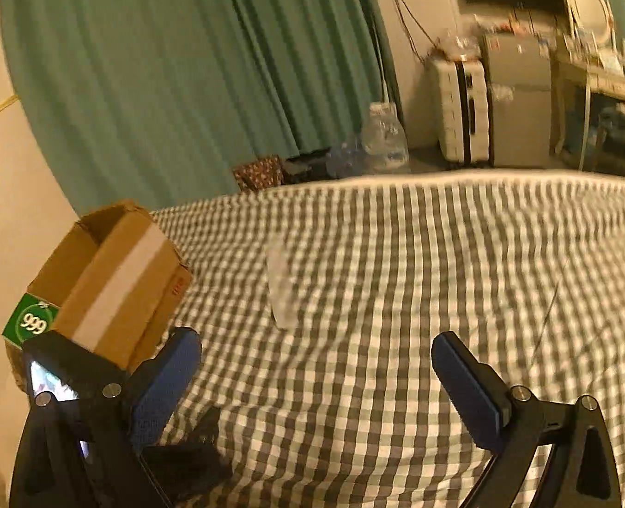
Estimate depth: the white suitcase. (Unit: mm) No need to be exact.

1176

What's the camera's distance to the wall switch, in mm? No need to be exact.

not visible

